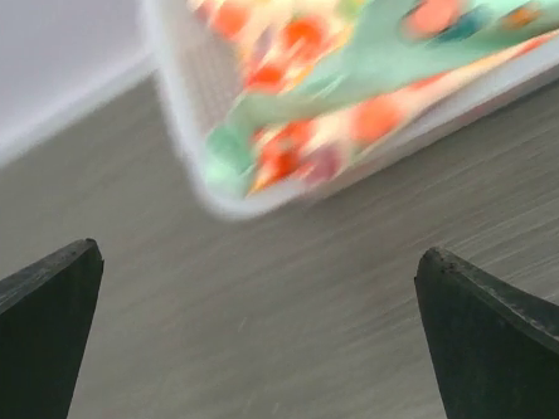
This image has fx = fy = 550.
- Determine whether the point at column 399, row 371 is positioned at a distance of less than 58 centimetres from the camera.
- yes
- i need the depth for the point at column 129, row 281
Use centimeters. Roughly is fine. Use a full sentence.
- By my estimate, the point at column 129, row 281 is 46 centimetres from the camera.
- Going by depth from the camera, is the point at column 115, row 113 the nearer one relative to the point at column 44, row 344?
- no
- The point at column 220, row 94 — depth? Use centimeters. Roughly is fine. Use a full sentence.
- The scene depth at the point at column 220, row 94 is 40 centimetres.
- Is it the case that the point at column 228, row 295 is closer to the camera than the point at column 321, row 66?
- no
